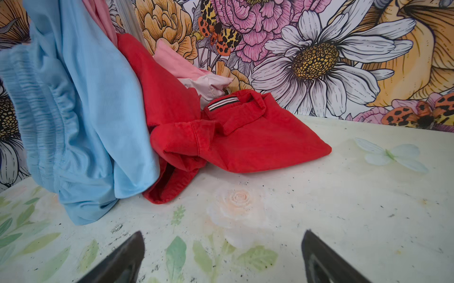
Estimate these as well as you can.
finger-to-blue fabric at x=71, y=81 gap = 27.2 centimetres.
lateral gap from the gripper to the white paper butterfly = 36.0 centimetres right.
the cloth at x=103, y=22 in-plane TCP correction = 16.1 centimetres left, then 13.6 centimetres up.
